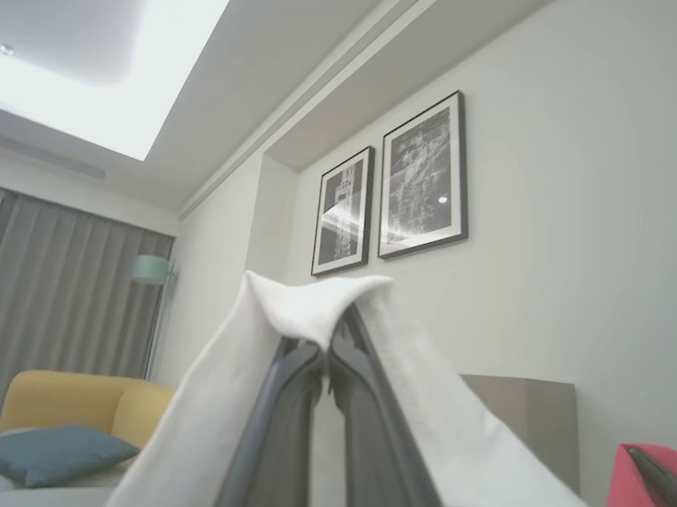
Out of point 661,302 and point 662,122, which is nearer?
point 661,302

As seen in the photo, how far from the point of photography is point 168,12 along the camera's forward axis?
177.6 centimetres

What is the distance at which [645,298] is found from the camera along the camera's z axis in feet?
2.782

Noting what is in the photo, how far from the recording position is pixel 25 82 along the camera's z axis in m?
2.266

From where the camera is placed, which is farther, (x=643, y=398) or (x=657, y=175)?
(x=657, y=175)

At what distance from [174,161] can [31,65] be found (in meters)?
1.061

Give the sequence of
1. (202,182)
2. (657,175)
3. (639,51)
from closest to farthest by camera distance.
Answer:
(657,175) → (639,51) → (202,182)

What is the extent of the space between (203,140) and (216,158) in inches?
7.82

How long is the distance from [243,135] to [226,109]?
0.246 metres

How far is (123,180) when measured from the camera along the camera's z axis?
10.736 ft

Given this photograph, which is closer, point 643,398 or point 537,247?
point 643,398

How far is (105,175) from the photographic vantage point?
126.98 inches

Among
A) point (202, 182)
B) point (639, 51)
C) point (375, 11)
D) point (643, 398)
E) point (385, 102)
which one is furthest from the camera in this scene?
point (202, 182)

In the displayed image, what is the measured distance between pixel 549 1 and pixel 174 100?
2024 millimetres

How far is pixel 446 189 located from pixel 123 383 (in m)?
2.508

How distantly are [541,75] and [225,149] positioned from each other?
2.123 metres

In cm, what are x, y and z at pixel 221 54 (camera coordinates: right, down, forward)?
(-62.6, -106.4, 195.1)

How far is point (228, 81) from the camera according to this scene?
2118 millimetres

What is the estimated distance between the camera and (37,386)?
2169 millimetres

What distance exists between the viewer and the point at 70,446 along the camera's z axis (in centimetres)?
136.6

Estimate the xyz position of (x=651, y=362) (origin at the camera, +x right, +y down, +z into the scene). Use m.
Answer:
(0.690, 0.240, 0.800)

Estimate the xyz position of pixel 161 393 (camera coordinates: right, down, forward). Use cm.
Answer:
(-95.4, 75.8, 189.1)

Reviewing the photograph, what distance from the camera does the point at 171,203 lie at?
3.600 metres
